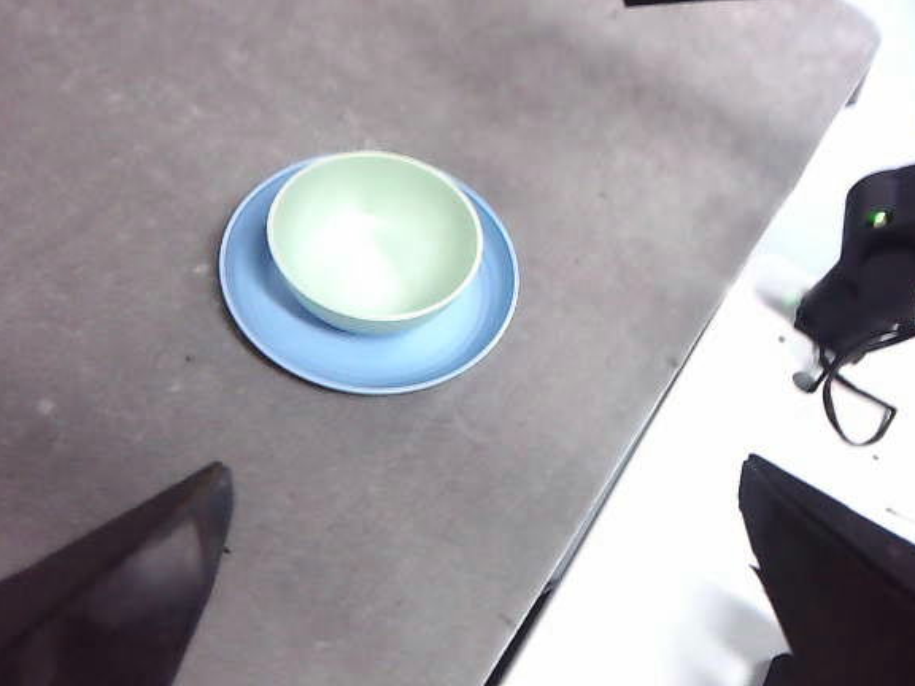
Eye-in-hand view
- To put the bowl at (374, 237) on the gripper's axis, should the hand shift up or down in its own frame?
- down
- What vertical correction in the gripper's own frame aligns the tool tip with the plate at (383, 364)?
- down by 12.9 centimeters
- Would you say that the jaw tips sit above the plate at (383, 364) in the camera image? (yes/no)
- no
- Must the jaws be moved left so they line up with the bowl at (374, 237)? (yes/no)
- yes
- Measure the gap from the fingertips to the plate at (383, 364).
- 35.4 centimeters
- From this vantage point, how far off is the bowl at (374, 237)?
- 52.2 centimeters
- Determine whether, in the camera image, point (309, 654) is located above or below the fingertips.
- below
